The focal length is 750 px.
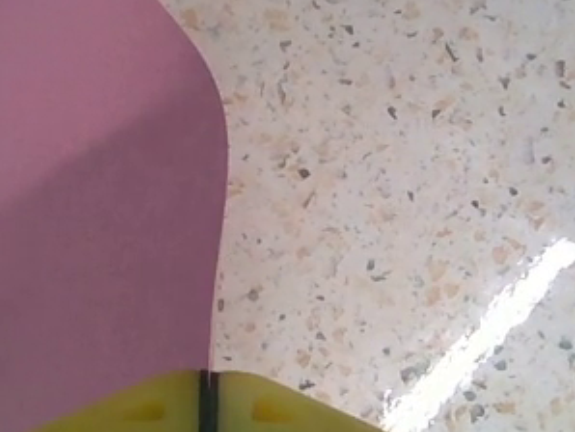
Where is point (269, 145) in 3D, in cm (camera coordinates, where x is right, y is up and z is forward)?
(-0.4, 1.4, 14.8)

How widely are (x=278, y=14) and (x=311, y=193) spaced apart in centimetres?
3.7

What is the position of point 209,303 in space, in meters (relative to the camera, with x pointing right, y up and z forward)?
(-0.015, -0.017, 0.145)

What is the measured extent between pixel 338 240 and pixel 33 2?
0.076m

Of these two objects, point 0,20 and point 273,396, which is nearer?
point 273,396

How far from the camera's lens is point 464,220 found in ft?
0.514

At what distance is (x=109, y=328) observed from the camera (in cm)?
14.1

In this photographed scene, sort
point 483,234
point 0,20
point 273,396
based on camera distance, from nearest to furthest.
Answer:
point 273,396
point 0,20
point 483,234

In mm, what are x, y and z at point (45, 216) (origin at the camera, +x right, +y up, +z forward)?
(-46, 0, 139)

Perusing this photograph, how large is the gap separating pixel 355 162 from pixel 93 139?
52 mm

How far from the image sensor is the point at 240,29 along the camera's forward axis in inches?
5.80

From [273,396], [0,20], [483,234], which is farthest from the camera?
[483,234]

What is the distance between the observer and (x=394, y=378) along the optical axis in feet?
0.503

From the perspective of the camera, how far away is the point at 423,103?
0.155 metres

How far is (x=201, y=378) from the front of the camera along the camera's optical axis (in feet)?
0.291

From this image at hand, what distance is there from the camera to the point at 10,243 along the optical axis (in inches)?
5.43

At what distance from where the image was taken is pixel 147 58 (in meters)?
0.143

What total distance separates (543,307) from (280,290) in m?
0.054

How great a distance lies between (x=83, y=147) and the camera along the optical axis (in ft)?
0.462

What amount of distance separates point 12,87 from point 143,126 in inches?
1.04

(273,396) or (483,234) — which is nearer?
(273,396)

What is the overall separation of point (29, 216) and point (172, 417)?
73mm

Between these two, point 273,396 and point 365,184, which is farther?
point 365,184
